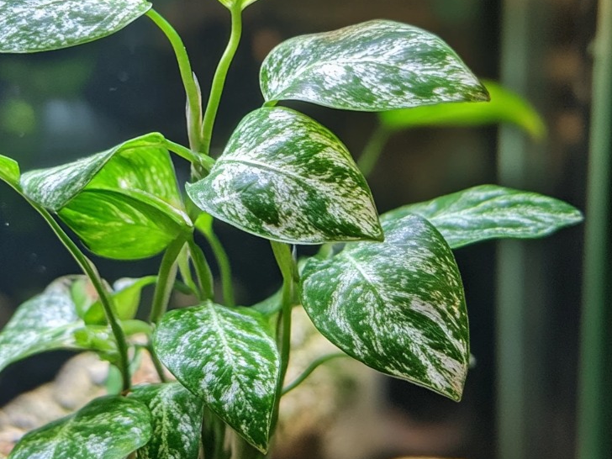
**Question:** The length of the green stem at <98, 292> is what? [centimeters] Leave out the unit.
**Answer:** 6.4

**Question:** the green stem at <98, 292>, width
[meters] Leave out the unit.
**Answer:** 0.003

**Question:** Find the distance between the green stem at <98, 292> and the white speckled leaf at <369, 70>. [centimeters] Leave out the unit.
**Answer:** 10.1

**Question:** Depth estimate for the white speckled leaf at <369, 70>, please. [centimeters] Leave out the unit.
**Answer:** 24.4

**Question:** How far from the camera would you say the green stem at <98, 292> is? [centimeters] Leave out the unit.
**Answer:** 27.0

